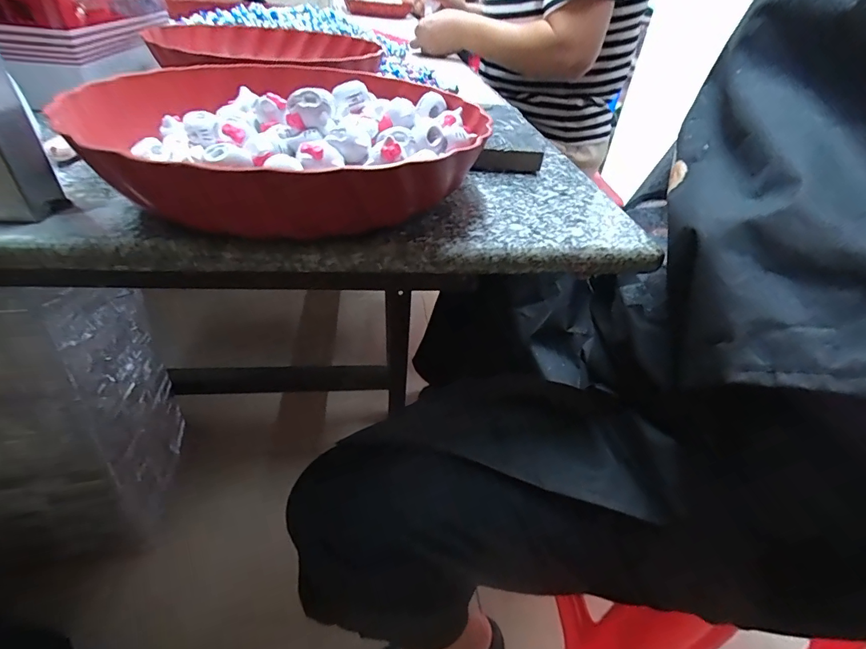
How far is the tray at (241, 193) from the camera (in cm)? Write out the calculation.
Edge pixels: (49, 126), (492, 126)
True size ~ 29.8 cm
Size in the image = 492 - 49 = 443 px
Focal length ~ 430 px
Depth = focal length * true size / size in the image = 430 * 29.8 / 443 = 28.9 cm
